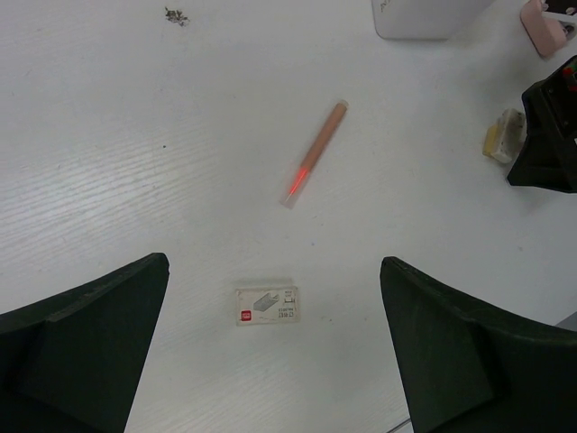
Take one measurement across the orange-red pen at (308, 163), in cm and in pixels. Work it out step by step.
True size ≈ 11.6 cm
Endpoints: (285, 204), (344, 101)
Apparent size = √((344 - 285)² + (204 - 101)²) = 119 px
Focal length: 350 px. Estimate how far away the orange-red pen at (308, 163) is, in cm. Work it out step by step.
Distance = focal length × true size / apparent size = 350 × 11.6 / 119 = 34.1 cm
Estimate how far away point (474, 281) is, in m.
0.36
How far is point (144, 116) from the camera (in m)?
0.31
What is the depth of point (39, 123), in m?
0.29
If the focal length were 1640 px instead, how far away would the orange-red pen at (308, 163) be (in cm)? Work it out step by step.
Distance = focal length × true size / apparent size = 1640 × 11.6 / 119 = 159.9 cm
